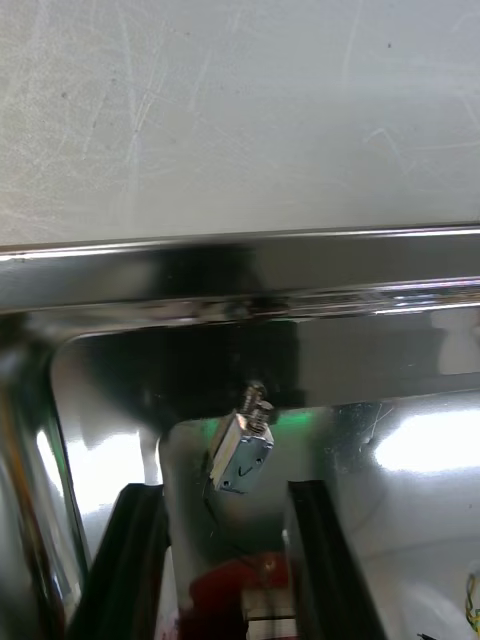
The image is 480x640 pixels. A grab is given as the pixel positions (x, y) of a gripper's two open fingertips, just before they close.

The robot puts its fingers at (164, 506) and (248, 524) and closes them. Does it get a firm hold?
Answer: No

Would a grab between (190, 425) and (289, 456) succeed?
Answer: Yes

